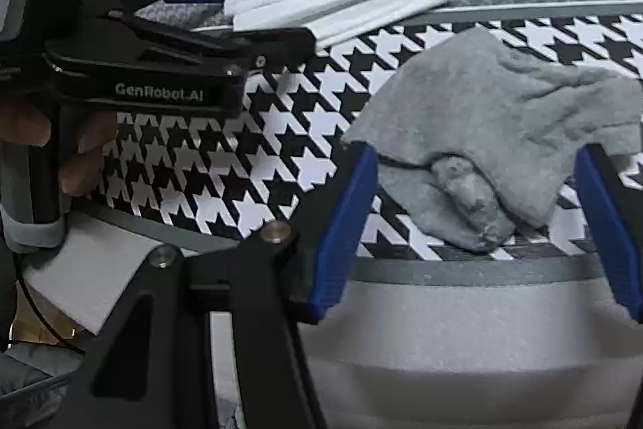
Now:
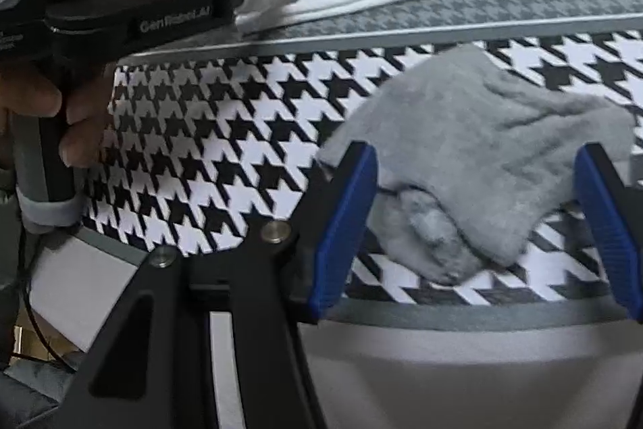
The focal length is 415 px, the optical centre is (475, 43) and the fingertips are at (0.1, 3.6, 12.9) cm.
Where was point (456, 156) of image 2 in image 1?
[487, 125]
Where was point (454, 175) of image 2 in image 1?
[487, 142]
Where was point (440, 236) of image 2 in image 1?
[479, 198]
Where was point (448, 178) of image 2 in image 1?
[483, 144]
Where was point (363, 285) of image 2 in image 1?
[389, 245]
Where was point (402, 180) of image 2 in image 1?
[438, 150]
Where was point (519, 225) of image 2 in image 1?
[547, 187]
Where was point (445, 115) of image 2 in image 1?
[471, 88]
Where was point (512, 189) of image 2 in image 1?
[535, 156]
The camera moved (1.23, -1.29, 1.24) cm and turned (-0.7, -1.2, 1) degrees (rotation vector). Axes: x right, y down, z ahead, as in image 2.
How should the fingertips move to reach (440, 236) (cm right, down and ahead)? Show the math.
In image 1: (479, 198)
Lens distortion: too large to triangulate
Depth ≈ 11.9 cm
Right of the camera ≈ -1.1 cm
Down from the camera ≈ 6.0 cm
Offset = (right, down, depth) − fingertips = (-1.1, 6.0, 11.9) − (0.1, 3.6, 12.9) = (-1.2, 2.4, -1.0) cm
Between the fingers? no
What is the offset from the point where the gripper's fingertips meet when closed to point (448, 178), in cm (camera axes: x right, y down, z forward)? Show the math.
In image 1: (483, 144)
Lens distortion: too large to triangulate
Depth ≈ 12.9 cm
Right of the camera = (x − centre x) × depth / focal length = (448 − 475) × 12.9 / 415 = -0.8 cm
Down from the camera = (y − centre y) × depth / focal length = (178 − 43) × 12.9 / 415 = 4.2 cm
Offset = (right, down, depth) − fingertips = (-0.8, 4.2, 12.9) − (0.1, 3.6, 12.9) = (-0.9, 0.6, 0.0) cm
Between the fingers? yes
